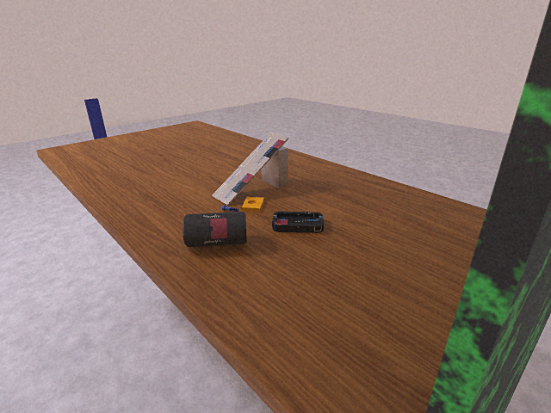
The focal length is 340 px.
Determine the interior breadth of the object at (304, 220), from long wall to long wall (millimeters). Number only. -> 48
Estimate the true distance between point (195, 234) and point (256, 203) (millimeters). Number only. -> 228
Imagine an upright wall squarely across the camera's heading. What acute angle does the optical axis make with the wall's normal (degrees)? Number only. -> 27
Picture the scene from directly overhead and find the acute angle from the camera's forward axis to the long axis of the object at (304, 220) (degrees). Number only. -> 86
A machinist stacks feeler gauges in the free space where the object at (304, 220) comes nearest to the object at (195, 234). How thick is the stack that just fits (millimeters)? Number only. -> 59
